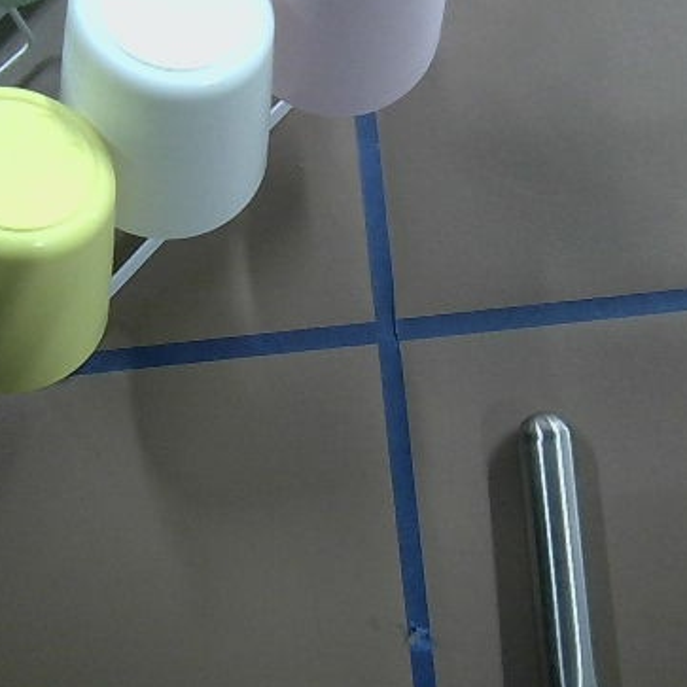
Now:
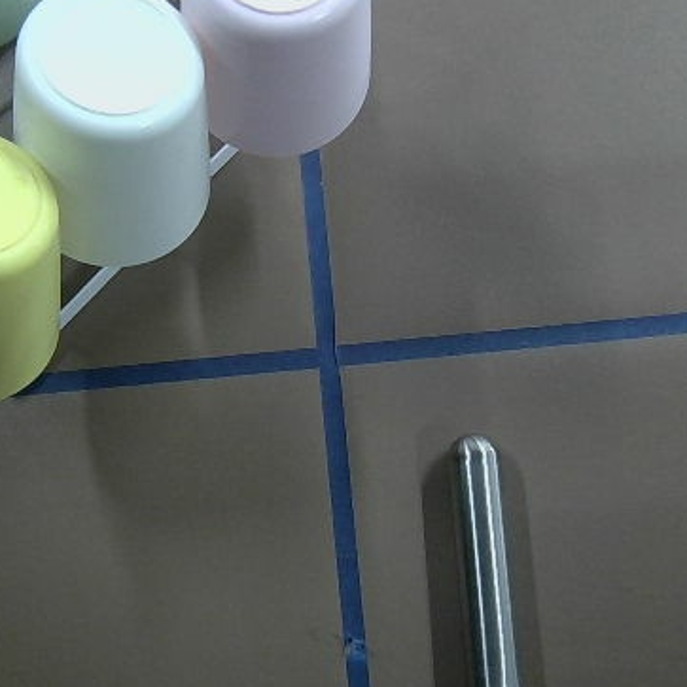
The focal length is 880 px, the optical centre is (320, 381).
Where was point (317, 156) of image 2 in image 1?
[373, 116]
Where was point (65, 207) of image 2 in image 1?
[121, 175]
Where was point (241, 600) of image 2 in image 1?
[299, 589]
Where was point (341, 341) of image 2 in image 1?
[401, 315]
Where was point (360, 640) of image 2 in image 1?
[424, 629]
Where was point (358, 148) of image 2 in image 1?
[417, 107]
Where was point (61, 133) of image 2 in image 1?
[119, 92]
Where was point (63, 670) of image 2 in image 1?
[114, 663]
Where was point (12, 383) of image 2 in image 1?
[59, 366]
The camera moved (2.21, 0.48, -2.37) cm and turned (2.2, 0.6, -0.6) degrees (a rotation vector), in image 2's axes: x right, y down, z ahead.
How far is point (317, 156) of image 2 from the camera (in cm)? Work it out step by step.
Same point in image 1: (373, 116)
Lens distortion: small
Without the rotation = (373, 116) rotated by (-2.2, -0.6, 0.6) degrees = (366, 153)
Shift in x = 366 - 317 = 49 px
Pixels from centre = 366 - 320 = 46 px
Depth = (focal length * move right - pixels from centre * move ahead) / shift = (880 * 2.21 - 46 * (-2.37)) / 49 = (1944.8 - (-109.02)) / 49 = 2053.82 / 49 = 41.9 cm
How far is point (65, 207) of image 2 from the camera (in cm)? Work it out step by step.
Same point in image 1: (121, 175)
Lens distortion: small
Without the rotation = (121, 175) rotated by (-2.2, -0.6, 0.6) degrees = (115, 208)
Shift in x = 115 - 65 = 50 px
Pixels from centre = 115 - 320 = -205 px
Depth = (focal length * move right - pixels from centre * move ahead) / shift = (880 * 2.21 - (-205) * (-2.37)) / 50 = (1944.8 - 485.85) / 50 = 1458.95 / 50 = 29.2 cm
